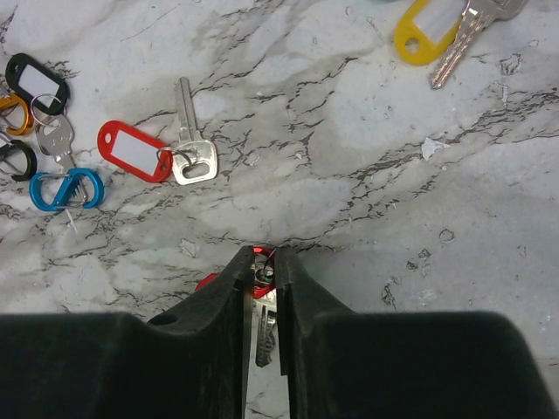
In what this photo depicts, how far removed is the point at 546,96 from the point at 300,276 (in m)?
0.119

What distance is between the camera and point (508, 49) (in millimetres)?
134

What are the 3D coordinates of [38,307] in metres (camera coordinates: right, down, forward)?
(-0.146, 0.058, 0.205)

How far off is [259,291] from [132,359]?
12.9 centimetres

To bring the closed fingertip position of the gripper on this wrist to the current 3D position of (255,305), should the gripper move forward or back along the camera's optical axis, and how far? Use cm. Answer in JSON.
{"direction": "forward", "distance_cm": 1.9}

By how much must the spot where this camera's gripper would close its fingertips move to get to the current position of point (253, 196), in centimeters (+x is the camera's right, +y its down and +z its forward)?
(-0.6, -2.5, 1.6)

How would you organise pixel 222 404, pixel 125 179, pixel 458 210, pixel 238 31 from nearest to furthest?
pixel 222 404 < pixel 458 210 < pixel 238 31 < pixel 125 179

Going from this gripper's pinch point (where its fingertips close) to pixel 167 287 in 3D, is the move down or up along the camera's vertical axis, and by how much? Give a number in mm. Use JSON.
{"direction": "down", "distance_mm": 22}

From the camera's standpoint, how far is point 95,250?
0.627 feet

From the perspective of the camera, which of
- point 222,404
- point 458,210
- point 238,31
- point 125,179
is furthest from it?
point 125,179

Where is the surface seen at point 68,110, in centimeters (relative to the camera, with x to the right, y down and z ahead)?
(-11.9, -5.6, 19.0)

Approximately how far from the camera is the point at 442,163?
0.143m

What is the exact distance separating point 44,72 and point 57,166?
0.052 metres

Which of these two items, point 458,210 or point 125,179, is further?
point 125,179

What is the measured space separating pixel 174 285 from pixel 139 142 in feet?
0.249

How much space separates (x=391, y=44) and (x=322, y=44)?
30 millimetres

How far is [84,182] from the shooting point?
19.0cm

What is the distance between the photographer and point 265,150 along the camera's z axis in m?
0.162

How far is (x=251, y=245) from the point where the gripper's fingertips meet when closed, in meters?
0.019

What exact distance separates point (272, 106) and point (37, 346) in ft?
0.470

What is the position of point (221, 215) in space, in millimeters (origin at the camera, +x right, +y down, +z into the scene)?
(-29, 2, 170)

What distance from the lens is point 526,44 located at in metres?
0.132

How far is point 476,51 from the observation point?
137 mm

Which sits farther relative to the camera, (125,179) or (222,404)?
(125,179)

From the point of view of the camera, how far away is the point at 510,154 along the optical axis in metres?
0.136

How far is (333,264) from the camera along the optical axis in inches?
6.18

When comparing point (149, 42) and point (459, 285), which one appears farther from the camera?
point (149, 42)
